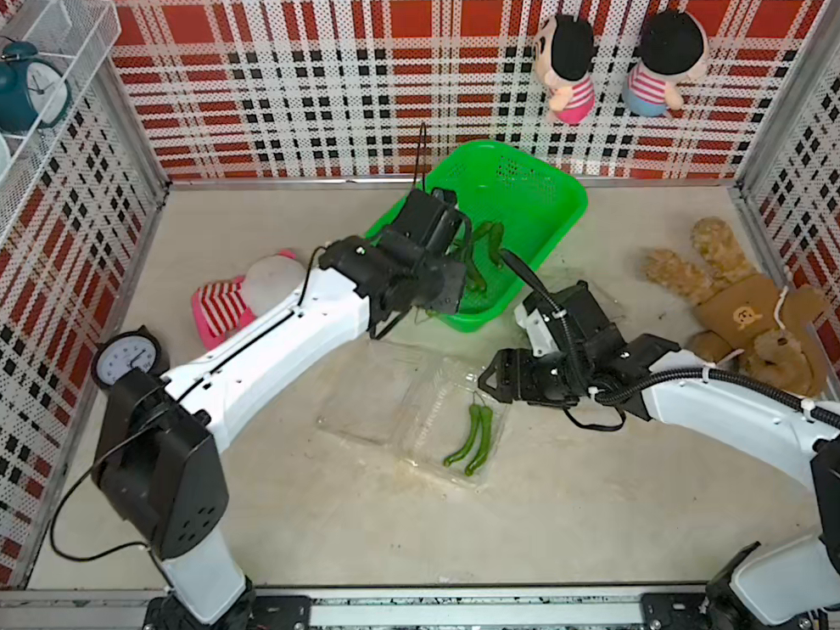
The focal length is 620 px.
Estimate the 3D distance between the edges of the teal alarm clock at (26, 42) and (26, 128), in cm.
11.0
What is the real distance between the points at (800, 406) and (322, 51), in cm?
87.5
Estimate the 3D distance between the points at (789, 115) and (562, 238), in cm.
47.1
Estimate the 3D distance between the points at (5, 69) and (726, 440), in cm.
85.6
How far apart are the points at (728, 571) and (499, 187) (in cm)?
73.5
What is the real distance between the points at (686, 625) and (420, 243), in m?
0.57
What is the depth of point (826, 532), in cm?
47.0
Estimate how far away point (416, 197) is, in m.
0.64
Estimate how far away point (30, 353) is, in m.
0.89
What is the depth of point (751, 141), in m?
1.20
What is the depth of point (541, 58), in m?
0.96
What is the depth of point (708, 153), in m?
1.24
